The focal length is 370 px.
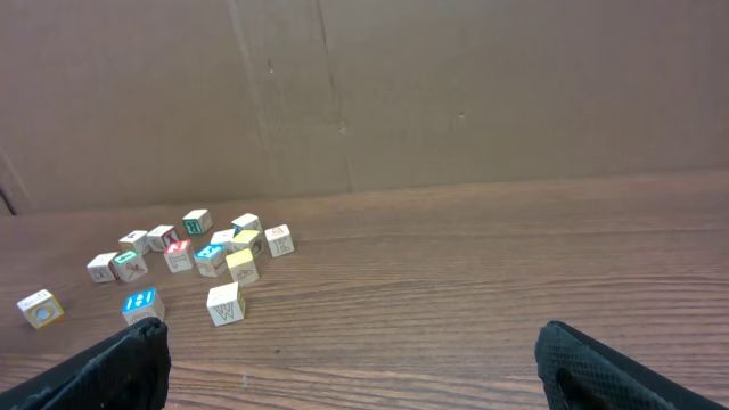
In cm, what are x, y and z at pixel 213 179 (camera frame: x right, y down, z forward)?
(-28.6, -4.7, 71.4)

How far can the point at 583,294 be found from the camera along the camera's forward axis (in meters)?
0.35

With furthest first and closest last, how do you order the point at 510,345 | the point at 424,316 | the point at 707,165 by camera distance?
the point at 707,165 → the point at 424,316 → the point at 510,345

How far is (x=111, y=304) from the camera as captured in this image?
456 mm

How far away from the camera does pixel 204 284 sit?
46.6 cm

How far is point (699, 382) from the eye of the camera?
0.26 m

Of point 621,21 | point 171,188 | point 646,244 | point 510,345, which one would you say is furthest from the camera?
point 171,188

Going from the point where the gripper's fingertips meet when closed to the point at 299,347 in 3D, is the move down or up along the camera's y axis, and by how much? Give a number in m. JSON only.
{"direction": "down", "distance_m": 0.100}

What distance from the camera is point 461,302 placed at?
0.37 meters

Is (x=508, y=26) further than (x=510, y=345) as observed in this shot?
Yes

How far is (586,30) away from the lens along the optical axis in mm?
492

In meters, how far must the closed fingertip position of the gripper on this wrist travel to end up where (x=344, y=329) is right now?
0.28

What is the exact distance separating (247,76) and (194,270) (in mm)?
323

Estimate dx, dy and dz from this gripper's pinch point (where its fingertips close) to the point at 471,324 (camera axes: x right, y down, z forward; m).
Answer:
(0.101, 0.076, 0.243)

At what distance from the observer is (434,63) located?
546 mm

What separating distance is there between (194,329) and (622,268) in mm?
448

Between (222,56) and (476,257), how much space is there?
1.656ft

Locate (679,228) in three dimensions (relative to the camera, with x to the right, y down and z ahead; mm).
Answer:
(363, 28, 417)

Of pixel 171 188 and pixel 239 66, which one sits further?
pixel 171 188

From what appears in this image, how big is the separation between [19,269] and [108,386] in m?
0.72

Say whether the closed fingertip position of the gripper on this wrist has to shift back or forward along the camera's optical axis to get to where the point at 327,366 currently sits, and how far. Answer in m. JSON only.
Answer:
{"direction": "forward", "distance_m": 0.226}

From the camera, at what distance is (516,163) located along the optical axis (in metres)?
0.58

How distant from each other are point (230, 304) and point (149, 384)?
31.3cm

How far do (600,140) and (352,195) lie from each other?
0.40 metres

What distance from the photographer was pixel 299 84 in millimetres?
600

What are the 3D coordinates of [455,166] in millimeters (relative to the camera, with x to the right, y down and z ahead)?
(154, -60, 608)
